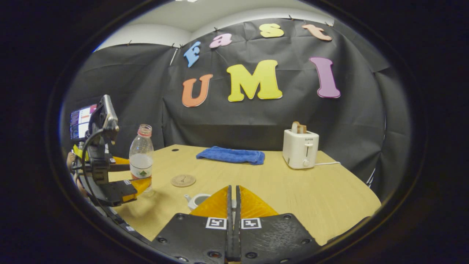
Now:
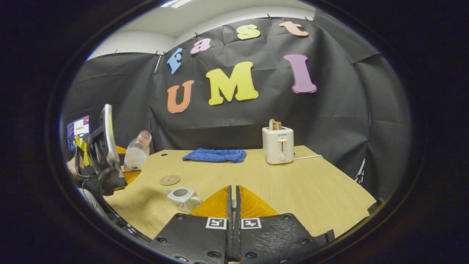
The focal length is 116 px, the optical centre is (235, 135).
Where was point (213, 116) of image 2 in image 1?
[231, 113]
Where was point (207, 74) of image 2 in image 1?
[228, 69]
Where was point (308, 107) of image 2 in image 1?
[330, 113]
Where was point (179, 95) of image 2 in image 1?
[196, 88]
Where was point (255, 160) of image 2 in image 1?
[275, 163]
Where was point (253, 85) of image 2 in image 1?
[277, 85]
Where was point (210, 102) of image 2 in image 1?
[229, 99]
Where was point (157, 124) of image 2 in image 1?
[169, 117]
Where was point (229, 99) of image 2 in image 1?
[251, 96]
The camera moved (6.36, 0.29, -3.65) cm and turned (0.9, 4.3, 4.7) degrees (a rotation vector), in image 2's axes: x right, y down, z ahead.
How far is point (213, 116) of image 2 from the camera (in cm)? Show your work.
Match in image 1: (231, 113)
Lens distortion: small
With the camera's turn undone = (231, 113) rotated by (-0.9, -4.3, -4.7) degrees = (221, 116)
Shift in x = 221 − 213 = 8 px, too small to triangulate
Depth by eye ≈ 78.9 cm
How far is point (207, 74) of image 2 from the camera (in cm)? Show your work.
Match in image 1: (228, 69)
Lens distortion: too large to triangulate
Depth by eye ≈ 77.9 cm
